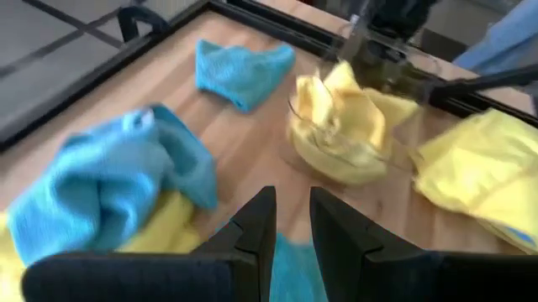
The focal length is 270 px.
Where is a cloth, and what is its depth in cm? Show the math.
Pixel: (239, 74)
Edge pixels: (196, 74), (281, 79)
Apparent size = √((281 − 196)² + (79 − 74)²) = 85 px
Real size ≈ 14.7 cm
Distance from the camera = focal length × real size / apparent size = 270 × 14.7 / 85 = 46.7 cm
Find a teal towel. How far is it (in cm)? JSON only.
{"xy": [296, 277], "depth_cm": 26.5}
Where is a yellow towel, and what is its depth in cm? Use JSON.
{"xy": [477, 163], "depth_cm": 39.0}
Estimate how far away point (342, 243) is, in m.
0.070
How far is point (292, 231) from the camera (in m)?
0.342
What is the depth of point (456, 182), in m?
0.387
